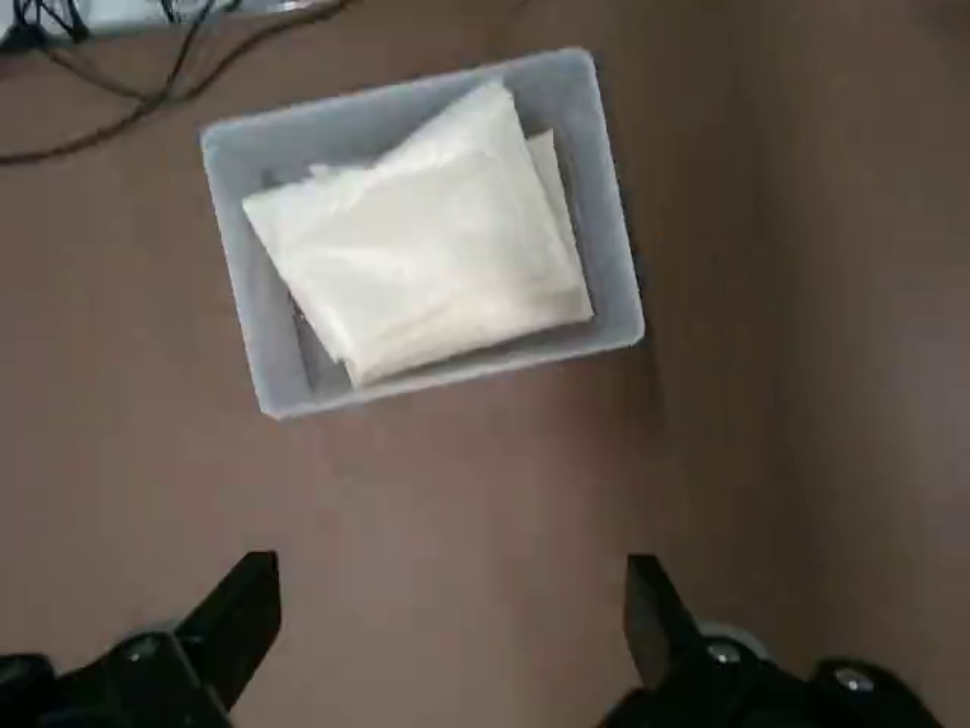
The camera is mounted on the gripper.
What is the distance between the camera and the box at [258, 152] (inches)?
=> approximately 21.5 in
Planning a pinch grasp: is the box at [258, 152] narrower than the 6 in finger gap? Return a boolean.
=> false
